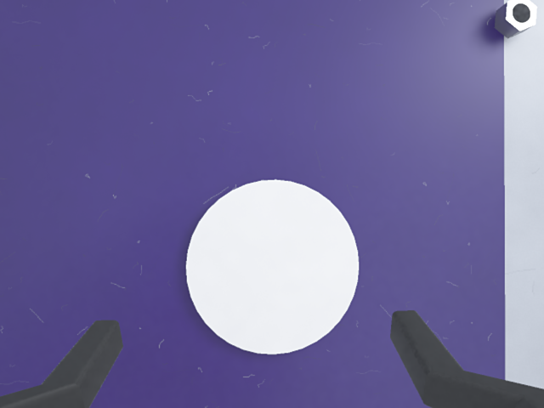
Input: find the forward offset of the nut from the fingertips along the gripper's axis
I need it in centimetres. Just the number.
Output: 16.4
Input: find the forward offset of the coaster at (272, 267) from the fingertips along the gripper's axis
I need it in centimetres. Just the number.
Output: 9.9
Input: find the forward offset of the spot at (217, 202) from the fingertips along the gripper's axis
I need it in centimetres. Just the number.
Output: 11.0
